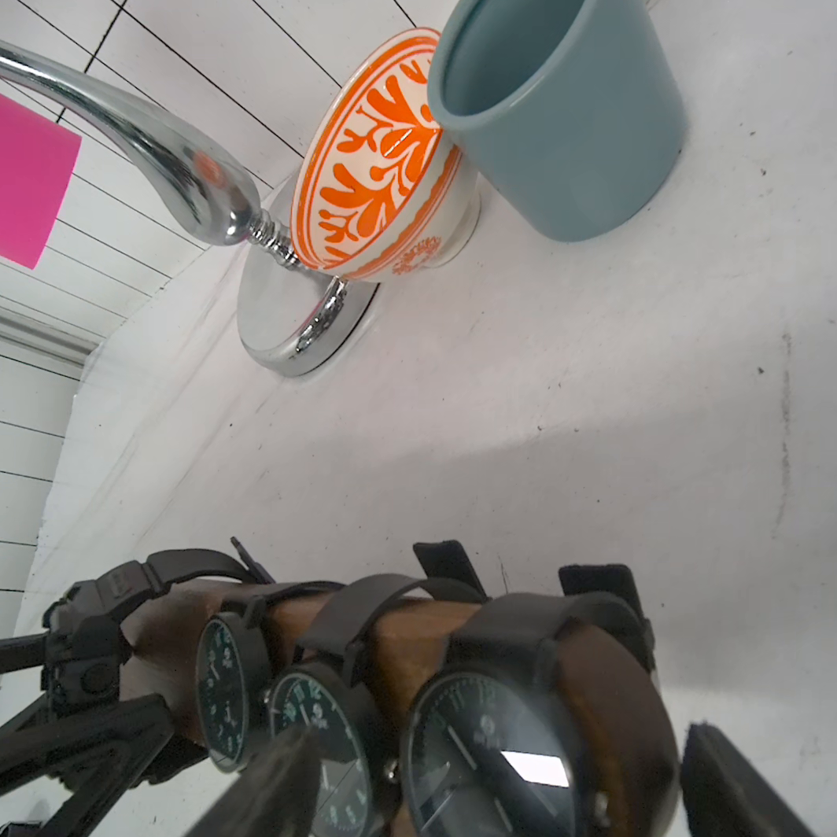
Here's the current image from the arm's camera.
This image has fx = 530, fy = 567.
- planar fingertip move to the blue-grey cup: right 1 in and up 4 in
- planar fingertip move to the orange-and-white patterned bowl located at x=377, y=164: left 3 in and up 4 in
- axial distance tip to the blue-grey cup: 5 in
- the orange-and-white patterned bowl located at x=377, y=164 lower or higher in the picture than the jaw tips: higher
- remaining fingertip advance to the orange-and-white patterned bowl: 11 in
